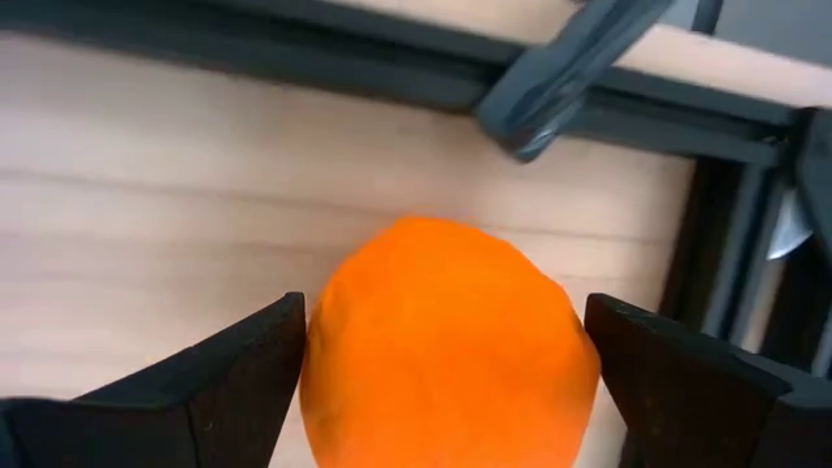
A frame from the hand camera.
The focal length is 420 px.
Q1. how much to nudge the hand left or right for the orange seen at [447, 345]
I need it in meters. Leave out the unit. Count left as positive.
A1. 0.003

